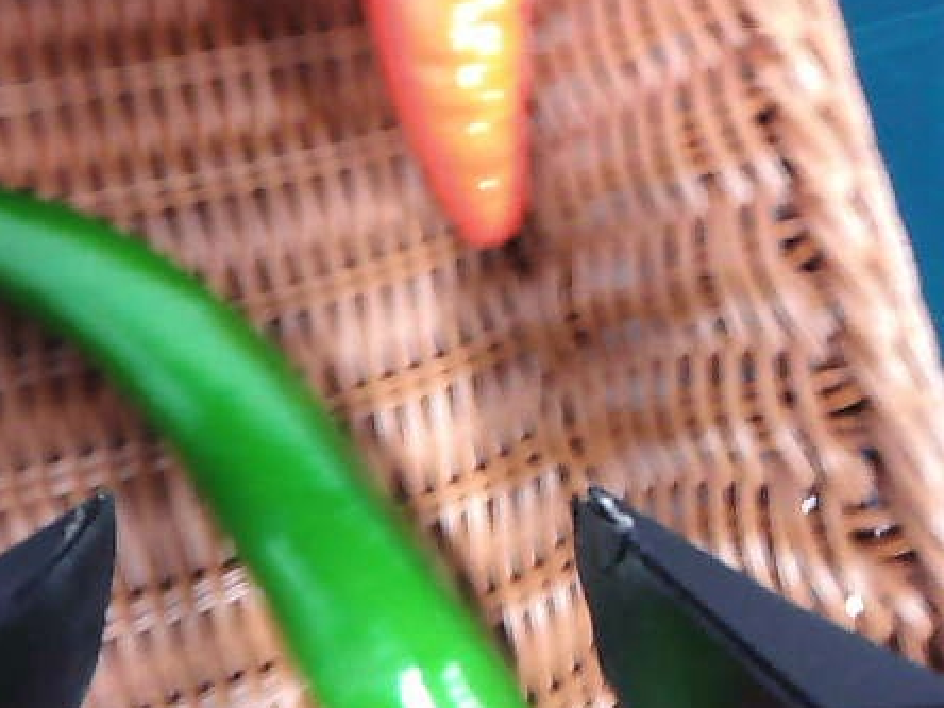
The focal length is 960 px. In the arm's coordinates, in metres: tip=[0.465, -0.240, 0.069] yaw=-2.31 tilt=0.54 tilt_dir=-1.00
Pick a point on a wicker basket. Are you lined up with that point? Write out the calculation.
Wicker basket: at (655, 305)
Where the gripper would land: (338, 521)
Gap right in the image ≈ 0.056 m
Gap up in the image ≈ 0.035 m
Image right, in the arm's axes = (cos(yaw), sin(yaw)) = (cos(-2.31), sin(-2.31)) = (-0.674, -0.739)
Image up, in the arm's axes = (-sin(yaw), cos(yaw)) = (0.739, -0.674)
Move = gap right × image right + gap up × image up = 0.056 × (-0.674, -0.739) + 0.035 × (0.739, -0.674) = (-0.012, -0.065) m
Goal = tip + move = (0.465, -0.240) + (-0.012, -0.065) = (0.453, -0.305) m
Length of the move = √((-0.012)² + (-0.065)²) = 0.066 m
Lined up (within 0.02 m)? 0.066 ≥ 0.02, so no
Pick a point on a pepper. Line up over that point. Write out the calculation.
Pepper: at (273, 458)
Where the gripper would land: (338, 521)
Gap right in the image ≈ -0.009 m
Gap up in the image ≈ 0.009 m
Image right, in the arm's axes = (cos(yaw), sin(yaw)) = (cos(-2.31), sin(-2.31)) = (-0.674, -0.739)
Image up, in the arm's axes = (-sin(yaw), cos(yaw)) = (0.739, -0.674)
Move = gap right × image right + gap up × image up = -0.009 × (-0.674, -0.739) + 0.009 × (0.739, -0.674) = (0.013, 0.001) m
Goal = tip + move = (0.465, -0.240) + (0.013, 0.001) = (0.478, -0.239) m
Length of the move = √(0.013² + 0.001²) = 0.013 m
Lined up before moving (within 0.02 m)? 0.013 < 0.02, so yes
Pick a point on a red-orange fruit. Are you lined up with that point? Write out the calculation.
Red-orange fruit: at (451, 9)
Where the gripper would land: (338, 521)
Gap right in the image ≈ 0.019 m
Gap up in the image ≈ 0.082 m
Image right, in the arm's axes = (cos(yaw), sin(yaw)) = (cos(-2.31), sin(-2.31)) = (-0.674, -0.739)
Image up, in the arm's axes = (-sin(yaw), cos(yaw)) = (0.739, -0.674)
Move = gap right × image right + gap up × image up = 0.019 × (-0.674, -0.739) + 0.082 × (0.739, -0.674) = (0.048, -0.069) m
Goal = tip + move = (0.465, -0.240) + (0.048, -0.069) = (0.513, -0.309) m
Length of the move = √(0.048² + (-0.069)²) = 0.084 m
Lined up (within 0.02 m)? 0.084 ≥ 0.02, so no
